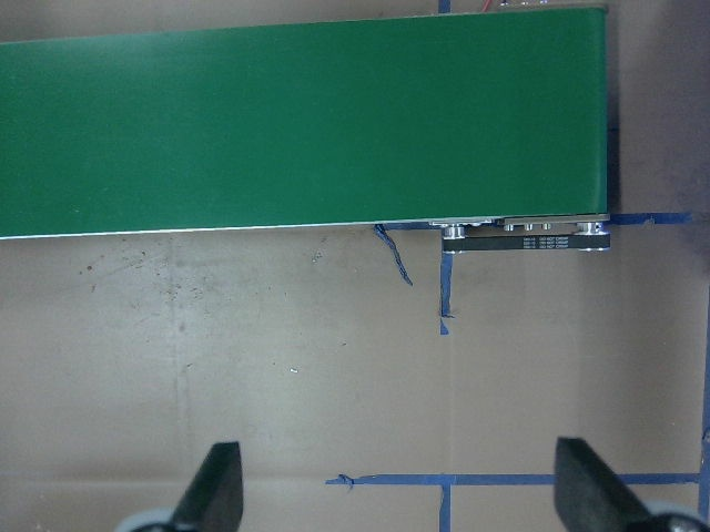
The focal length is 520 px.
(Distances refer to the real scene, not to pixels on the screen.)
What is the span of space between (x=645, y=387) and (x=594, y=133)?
24.2 centimetres

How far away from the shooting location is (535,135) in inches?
15.17

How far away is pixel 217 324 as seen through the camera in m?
0.480

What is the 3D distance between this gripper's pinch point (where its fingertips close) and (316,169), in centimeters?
27.1

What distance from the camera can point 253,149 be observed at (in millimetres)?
394

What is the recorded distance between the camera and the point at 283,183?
0.394 metres

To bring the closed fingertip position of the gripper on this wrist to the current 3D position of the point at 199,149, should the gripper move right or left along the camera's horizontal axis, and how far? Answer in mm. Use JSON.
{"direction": "left", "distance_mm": 133}

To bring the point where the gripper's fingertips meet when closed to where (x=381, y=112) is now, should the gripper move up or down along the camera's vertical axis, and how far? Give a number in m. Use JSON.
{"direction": "up", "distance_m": 0.173}

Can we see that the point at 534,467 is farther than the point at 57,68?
Yes

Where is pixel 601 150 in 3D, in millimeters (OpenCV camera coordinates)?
(183, -87, 386)

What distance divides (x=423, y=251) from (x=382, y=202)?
9.2cm

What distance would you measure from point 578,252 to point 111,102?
40.8cm

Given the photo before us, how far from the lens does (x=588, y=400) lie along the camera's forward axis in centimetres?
47.2

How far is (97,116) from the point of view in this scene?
397 millimetres

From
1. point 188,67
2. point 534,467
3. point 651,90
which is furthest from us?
point 534,467

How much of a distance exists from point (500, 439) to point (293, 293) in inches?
9.26

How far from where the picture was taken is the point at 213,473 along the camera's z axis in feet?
0.413

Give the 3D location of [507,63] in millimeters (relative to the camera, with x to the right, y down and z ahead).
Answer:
(111, -150, 382)

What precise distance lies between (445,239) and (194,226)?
0.652 feet

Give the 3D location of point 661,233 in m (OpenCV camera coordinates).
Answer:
(0.270, -0.029, 0.457)

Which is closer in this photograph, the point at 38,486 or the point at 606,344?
the point at 606,344

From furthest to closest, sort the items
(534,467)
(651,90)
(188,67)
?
1. (534,467)
2. (651,90)
3. (188,67)

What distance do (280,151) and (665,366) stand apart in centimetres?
38.9

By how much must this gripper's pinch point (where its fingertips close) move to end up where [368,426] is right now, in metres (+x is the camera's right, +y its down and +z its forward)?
(-0.001, 0.092, 0.322)

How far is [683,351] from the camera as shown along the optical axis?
0.465 metres

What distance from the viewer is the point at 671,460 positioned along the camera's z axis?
0.474m

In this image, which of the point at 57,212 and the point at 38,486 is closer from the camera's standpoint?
the point at 57,212
